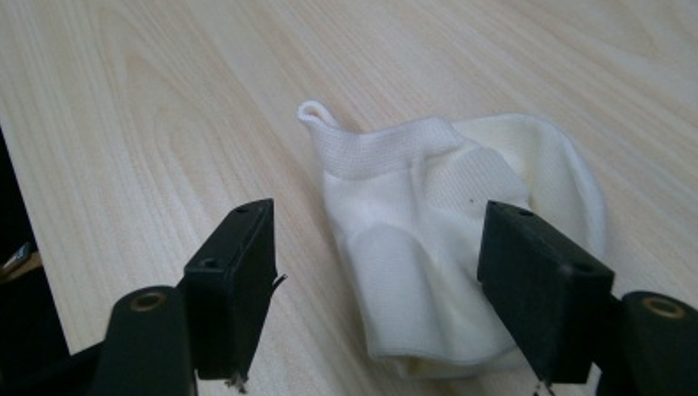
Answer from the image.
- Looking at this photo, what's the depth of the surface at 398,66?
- About 6.2 in from the camera.
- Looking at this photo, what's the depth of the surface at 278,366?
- About 4.9 in from the camera.
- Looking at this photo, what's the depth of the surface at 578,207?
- About 4.6 in from the camera.
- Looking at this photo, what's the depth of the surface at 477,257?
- About 4.6 in from the camera.
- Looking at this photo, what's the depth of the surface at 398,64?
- About 6.3 in from the camera.
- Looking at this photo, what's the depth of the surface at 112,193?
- About 6.2 in from the camera.
